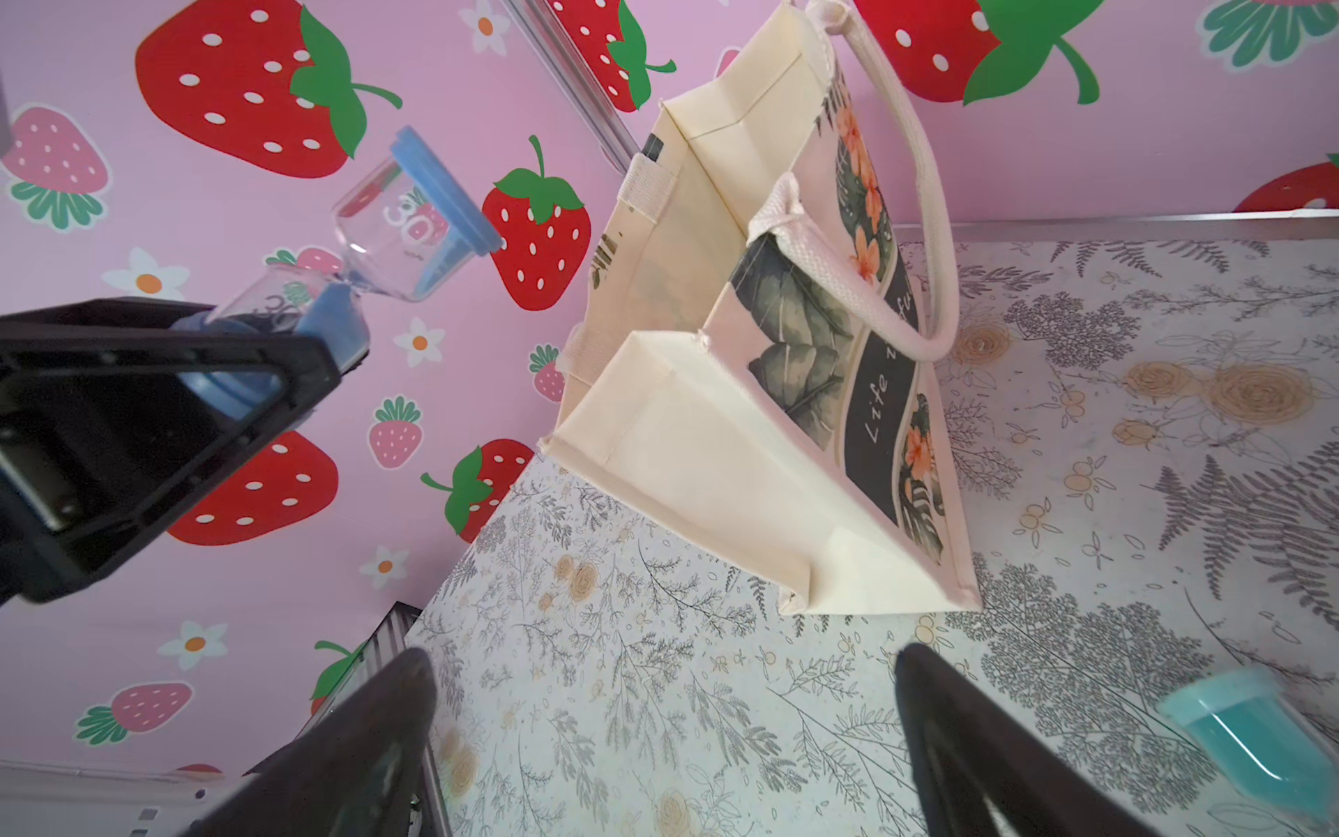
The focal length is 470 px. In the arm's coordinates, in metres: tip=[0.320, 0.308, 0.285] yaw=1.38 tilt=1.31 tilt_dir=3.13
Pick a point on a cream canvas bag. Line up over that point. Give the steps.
Cream canvas bag: pixel (750, 413)
Spot straight below the gripper: (942, 834)
Offset right in the image ≈ 0.010 m (measured in the arm's xy plane; from this camera angle, the point appears left of the landing spot)
Offset up in the image ≈ 0.106 m
Image right, in the arm's axes = (cos(yaw), sin(yaw)) = (cos(1.38), sin(1.38)) = (0.190, 0.982)
Image up, in the arm's axes = (-sin(yaw), cos(yaw)) = (-0.982, 0.190)
Move = offset right · image right + offset up · image up = 0.010 · (0.190, 0.982) + 0.106 · (-0.982, 0.190) = (-0.102, 0.030) m
Target = tip + move = (0.320, 0.308) + (-0.102, 0.030) = (0.218, 0.338) m
Length of the move = √((-0.102)² + 0.030²) = 0.106 m
Lined up before moving (within 0.02 m)? 0.106 ≥ 0.02, so no
